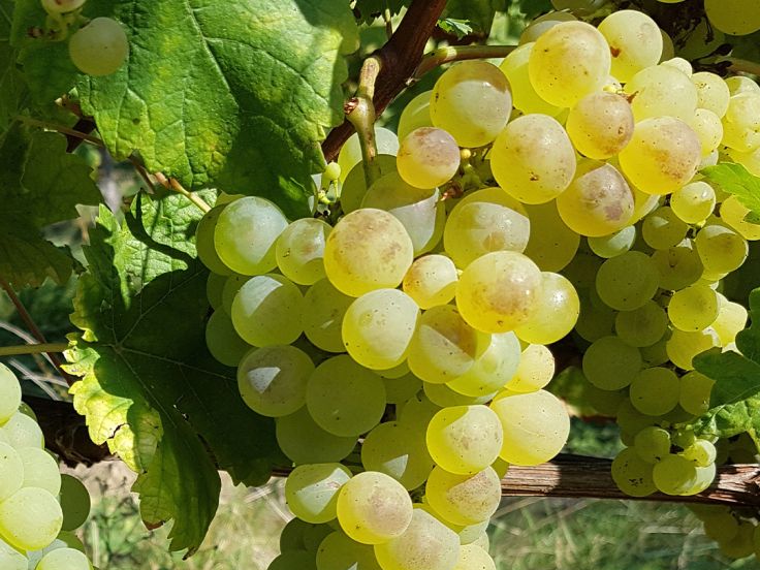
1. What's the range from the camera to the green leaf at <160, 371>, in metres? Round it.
~0.30 metres.
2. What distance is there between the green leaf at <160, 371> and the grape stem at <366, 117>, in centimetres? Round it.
~8 centimetres.
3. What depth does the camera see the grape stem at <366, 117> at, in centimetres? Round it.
~26 centimetres.
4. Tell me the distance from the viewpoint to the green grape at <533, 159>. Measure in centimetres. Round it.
~24 centimetres.
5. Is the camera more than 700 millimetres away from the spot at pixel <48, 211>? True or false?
False.
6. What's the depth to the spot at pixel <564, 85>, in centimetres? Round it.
~25 centimetres.
